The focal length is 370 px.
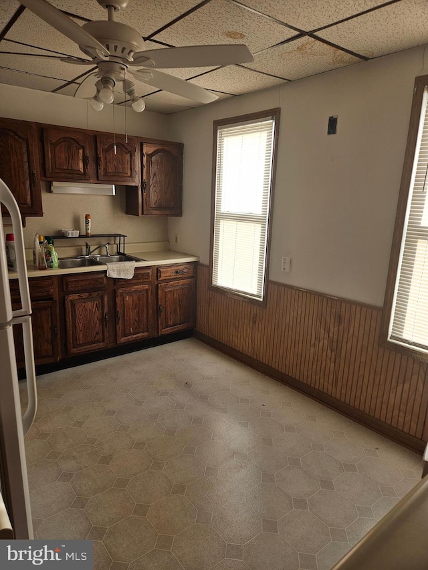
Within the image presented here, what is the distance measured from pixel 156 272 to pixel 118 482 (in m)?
2.18

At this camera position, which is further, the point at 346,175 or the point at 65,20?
the point at 346,175

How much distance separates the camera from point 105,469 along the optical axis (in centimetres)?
222

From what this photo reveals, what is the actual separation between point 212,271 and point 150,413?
168cm

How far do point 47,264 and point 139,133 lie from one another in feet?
6.01

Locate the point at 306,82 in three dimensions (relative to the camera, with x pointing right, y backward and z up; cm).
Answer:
(71, -287, 156)

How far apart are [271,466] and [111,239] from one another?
9.60 feet

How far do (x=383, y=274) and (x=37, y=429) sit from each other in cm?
261

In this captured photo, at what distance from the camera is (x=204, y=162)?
3.91 m

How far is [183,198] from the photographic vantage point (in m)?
4.29

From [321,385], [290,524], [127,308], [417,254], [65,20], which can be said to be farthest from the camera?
[127,308]

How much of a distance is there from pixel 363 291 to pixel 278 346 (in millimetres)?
986

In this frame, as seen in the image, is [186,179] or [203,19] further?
[186,179]

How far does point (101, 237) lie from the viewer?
4090 mm

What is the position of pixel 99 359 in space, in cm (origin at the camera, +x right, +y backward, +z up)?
(-115, -372, -75)

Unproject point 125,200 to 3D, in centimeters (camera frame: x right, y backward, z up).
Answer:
(-101, -422, 96)

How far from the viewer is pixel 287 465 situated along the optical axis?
7.56ft

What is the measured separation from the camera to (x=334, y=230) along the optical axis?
2807mm

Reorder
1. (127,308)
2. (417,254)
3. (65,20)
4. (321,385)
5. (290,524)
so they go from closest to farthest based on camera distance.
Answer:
(65,20) < (290,524) < (417,254) < (321,385) < (127,308)

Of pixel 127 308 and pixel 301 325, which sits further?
pixel 127 308

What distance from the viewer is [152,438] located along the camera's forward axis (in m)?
2.53

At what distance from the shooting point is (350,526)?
73.9 inches

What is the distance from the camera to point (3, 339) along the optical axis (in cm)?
129
